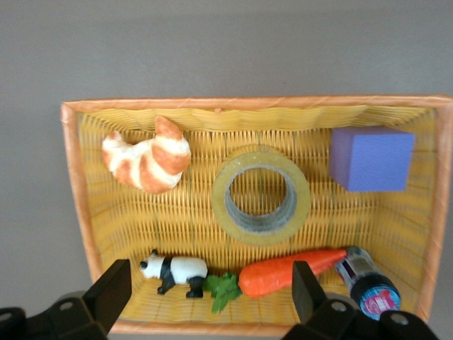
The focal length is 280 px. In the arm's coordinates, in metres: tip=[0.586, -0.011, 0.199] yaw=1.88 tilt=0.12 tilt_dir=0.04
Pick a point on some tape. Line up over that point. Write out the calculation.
Tape: pixel (271, 228)
Where the gripper would land: (223, 201)
Offset right in the picture ≈ 0.055 m
Offset up in the picture ≈ -0.038 m
Picture right, in the arm's axes = (cos(yaw), sin(yaw)) = (cos(1.88), sin(1.88)) = (-0.304, 0.953)
Picture up, in the arm's axes = (-sin(yaw), cos(yaw)) = (-0.953, -0.304)
Move = offset right × picture right + offset up × picture up = 0.055 × (-0.304, 0.953) + (-0.038) × (-0.953, -0.304) = (0.019, 0.064) m
Goal = tip + move = (0.586, -0.011) + (0.019, 0.064) = (0.605, 0.053) m
Length of the move = √(0.019² + 0.064²) = 0.067 m
Lined up before the move (within 0.02 m)? 0.067 ≥ 0.02, so no
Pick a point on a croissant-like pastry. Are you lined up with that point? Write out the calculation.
Croissant-like pastry: pixel (150, 166)
Where the gripper would land: (223, 201)
Offset right in the picture ≈ -0.079 m
Offset up in the picture ≈ 0.041 m
Picture right, in the arm's axes = (cos(yaw), sin(yaw)) = (cos(1.88), sin(1.88)) = (-0.304, 0.953)
Picture up, in the arm's axes = (-sin(yaw), cos(yaw)) = (-0.953, -0.304)
Move = offset right × picture right + offset up × picture up = -0.079 × (-0.304, 0.953) + 0.041 × (-0.953, -0.304) = (-0.015, -0.088) m
Goal = tip + move = (0.586, -0.011) + (-0.015, -0.088) = (0.571, -0.099) m
Length of the move = √((-0.015)² + (-0.088)²) = 0.089 m
Lined up (within 0.02 m)? 0.089 ≥ 0.02, so no
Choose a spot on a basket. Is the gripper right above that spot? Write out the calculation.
Basket: pixel (124, 221)
Where the gripper would land: (223, 201)
Offset right in the picture ≈ -0.133 m
Offset up in the picture ≈ -0.039 m
Picture right, in the arm's axes = (cos(yaw), sin(yaw)) = (cos(1.88), sin(1.88)) = (-0.304, 0.953)
Picture up, in the arm's axes = (-sin(yaw), cos(yaw)) = (-0.953, -0.304)
Move = offset right × picture right + offset up × picture up = -0.133 × (-0.304, 0.953) + (-0.039) × (-0.953, -0.304) = (0.078, -0.115) m
Goal = tip + move = (0.586, -0.011) + (0.078, -0.115) = (0.664, -0.126) m
Length of the move = √(0.078² + (-0.115)²) = 0.139 m
Lined up (within 0.02 m)? 0.139 ≥ 0.02, so no
